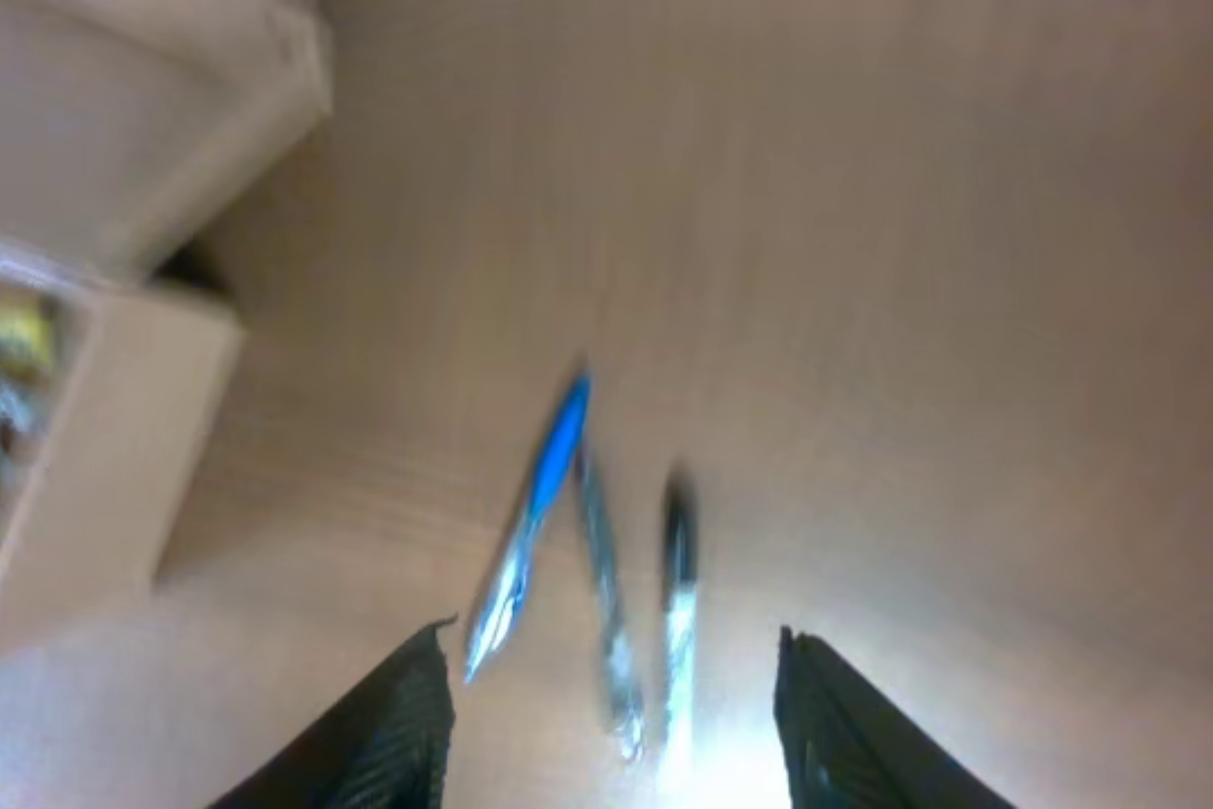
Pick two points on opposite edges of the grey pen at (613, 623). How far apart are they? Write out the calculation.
Real size: about 15.1 cm
Opposite edges: (585, 441), (634, 759)
Apparent size = sqrt((634 - 585)^2 + (759 - 441)^2) = 322 px
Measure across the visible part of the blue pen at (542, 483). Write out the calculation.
Real size: about 14.6 cm
Opposite edges: (475, 675), (580, 376)
Apparent size = sqrt((580 - 475)^2 + (675 - 376)^2) = 317 px
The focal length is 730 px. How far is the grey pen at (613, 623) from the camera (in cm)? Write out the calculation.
Distance = focal length * real size / apparent size = 730 * 15.1 / 322 = 34.2 cm
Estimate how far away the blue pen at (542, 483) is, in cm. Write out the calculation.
Distance = focal length * real size / apparent size = 730 * 14.6 / 317 = 33.6 cm
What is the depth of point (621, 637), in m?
0.338
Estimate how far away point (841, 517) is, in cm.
34.4
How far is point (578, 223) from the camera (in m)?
0.337
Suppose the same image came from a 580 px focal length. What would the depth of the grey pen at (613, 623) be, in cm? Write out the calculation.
Distance = focal length * real size / apparent size = 580 * 15.1 / 322 = 27.2 cm
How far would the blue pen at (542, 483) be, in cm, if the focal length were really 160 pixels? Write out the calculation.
Distance = focal length * real size / apparent size = 160 * 14.6 / 317 = 7.4 cm
